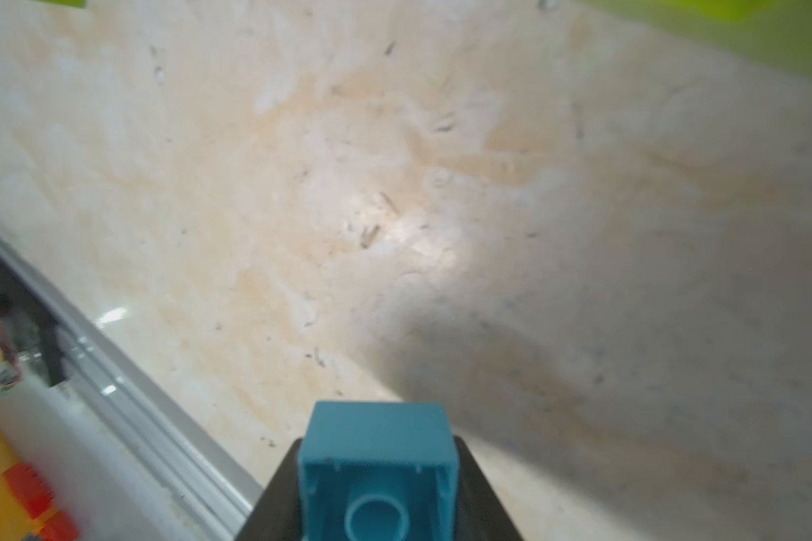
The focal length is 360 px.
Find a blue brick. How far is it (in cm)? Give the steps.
Position in the image: (378, 455)
Edges: (298, 471), (458, 471)
Size in the image = 458 − 298 = 160 px
Real size ≈ 3.1 cm
Distance from the camera = focal length × real size / size in the image = 360 × 3.1 / 160 = 7.0 cm
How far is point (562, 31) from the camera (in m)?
0.062
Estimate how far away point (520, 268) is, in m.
0.079
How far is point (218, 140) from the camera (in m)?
0.114
